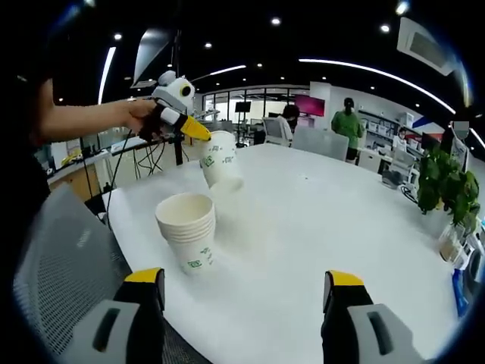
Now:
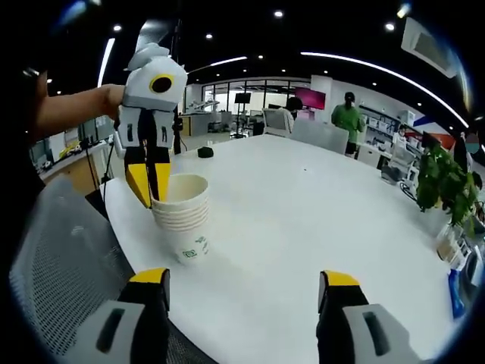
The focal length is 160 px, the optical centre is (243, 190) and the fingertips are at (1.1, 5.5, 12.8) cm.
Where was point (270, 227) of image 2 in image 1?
[273, 236]
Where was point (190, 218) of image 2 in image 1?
[195, 230]
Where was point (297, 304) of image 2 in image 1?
[300, 307]
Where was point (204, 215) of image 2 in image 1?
[209, 227]
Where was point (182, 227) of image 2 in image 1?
[187, 239]
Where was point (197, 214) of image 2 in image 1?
[201, 227]
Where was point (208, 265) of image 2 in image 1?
[213, 275]
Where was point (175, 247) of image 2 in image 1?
[180, 258]
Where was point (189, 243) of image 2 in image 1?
[194, 253]
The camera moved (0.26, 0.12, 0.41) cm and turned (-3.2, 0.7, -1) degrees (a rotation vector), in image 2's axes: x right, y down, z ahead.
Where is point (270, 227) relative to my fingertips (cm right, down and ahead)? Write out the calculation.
Same point in image 1: (273, 236)
Lens distortion: small
Corrected for the turn = (273, 236) rotated by (3.2, -0.7, 1) degrees = (270, 227)
Parallax in x = 270 - 270 = 0 px, too small to triangulate
Estimated depth ≈ 29.4 cm
Right of the camera ≈ 5.0 cm
Down from the camera ≈ 7.0 cm
Offset = (right, down, depth) - fingertips = (5.0, 7.0, 29.4) - (1.1, 5.5, 12.8) = (3.9, 1.5, 16.6) cm
Between the fingers? no
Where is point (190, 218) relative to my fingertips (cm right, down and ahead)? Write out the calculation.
Same point in image 1: (195, 230)
Lens distortion: small
Corrected for the turn = (195, 230) rotated by (3.2, -0.7, 1) degrees = (193, 220)
Parallax in x = 193 - 190 = 3 px, too small to triangulate
Estimated depth ≈ 16.8 cm
Right of the camera ≈ -5.8 cm
Down from the camera ≈ 3.0 cm
Offset = (right, down, depth) - fingertips = (-5.8, 3.0, 16.8) - (1.1, 5.5, 12.8) = (-6.9, -2.5, 4.0) cm
Between the fingers? no
